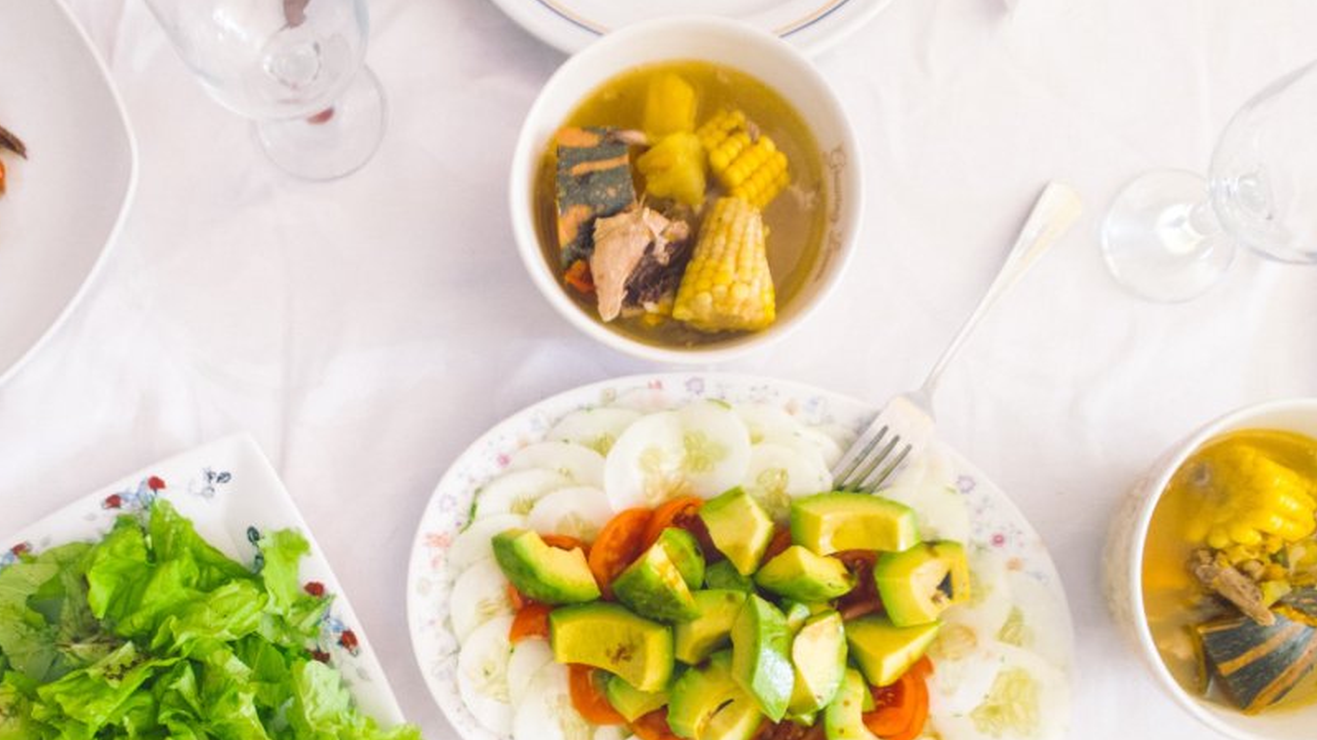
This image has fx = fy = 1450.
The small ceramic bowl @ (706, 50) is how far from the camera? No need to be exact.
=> ~0.66 m
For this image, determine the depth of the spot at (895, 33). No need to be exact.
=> ~0.73 m
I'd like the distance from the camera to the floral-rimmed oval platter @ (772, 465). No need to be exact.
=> ~0.68 m
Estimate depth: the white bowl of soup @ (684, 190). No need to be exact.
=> ~0.66 m
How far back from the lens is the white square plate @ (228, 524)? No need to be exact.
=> ~0.72 m
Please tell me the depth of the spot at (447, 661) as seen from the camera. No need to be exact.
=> ~0.69 m
